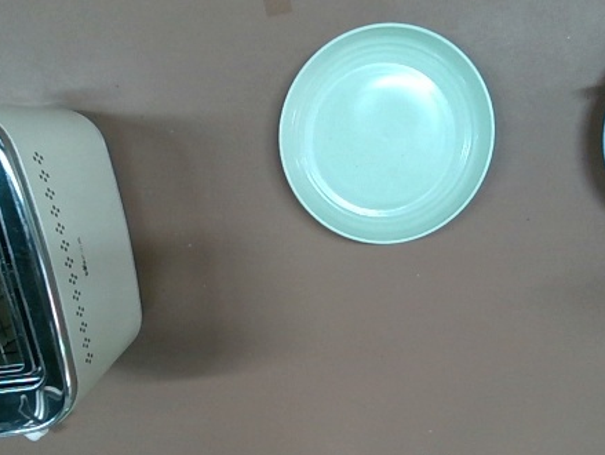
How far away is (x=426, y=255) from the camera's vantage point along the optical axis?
0.543m

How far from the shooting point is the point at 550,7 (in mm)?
500

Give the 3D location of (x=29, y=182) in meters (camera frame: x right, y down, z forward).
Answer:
(-0.189, -0.031, 0.372)

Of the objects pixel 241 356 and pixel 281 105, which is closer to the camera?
pixel 281 105

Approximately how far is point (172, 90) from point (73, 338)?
0.254 meters

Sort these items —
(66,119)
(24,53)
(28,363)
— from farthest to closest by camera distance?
(24,53), (66,119), (28,363)

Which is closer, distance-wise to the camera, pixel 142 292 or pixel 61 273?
pixel 61 273

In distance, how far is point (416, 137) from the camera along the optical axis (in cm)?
51.5

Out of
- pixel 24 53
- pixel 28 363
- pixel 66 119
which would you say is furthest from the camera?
pixel 24 53

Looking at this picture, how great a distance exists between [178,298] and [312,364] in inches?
6.28

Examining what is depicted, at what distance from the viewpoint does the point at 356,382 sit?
57.1cm

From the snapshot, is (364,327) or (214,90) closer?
(214,90)

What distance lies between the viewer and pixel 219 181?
538 mm

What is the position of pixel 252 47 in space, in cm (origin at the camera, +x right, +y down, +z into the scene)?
(-4.7, -16.8, 51.5)

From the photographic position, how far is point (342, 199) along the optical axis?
0.527 m

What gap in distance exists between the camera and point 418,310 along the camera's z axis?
55.4 cm

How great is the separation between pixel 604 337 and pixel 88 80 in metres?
0.584

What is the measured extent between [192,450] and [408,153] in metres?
0.404

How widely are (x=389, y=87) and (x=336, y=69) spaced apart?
0.052 metres

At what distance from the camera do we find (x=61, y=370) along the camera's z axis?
1.275 ft

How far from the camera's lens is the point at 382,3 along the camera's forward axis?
1.655 ft

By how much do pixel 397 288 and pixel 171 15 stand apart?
0.343 metres

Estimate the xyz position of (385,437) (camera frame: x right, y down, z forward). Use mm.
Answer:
(93, 236, 582)
